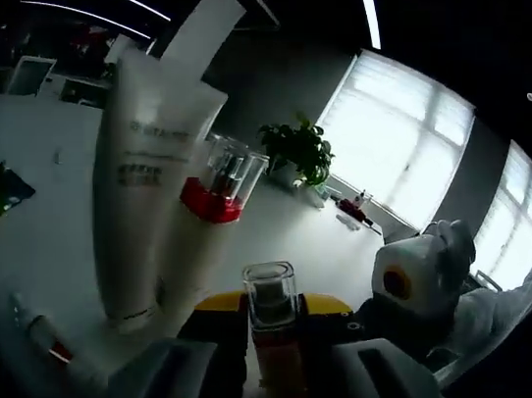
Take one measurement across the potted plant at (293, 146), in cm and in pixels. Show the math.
Physical span ≈ 30.9 cm
Edges: (285, 125), (309, 185)
Span in the image = √((309 - 285)² + (185 - 125)²) = 65 px
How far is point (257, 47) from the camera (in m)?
2.716
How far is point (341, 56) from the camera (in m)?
2.193
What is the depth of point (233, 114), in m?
2.849
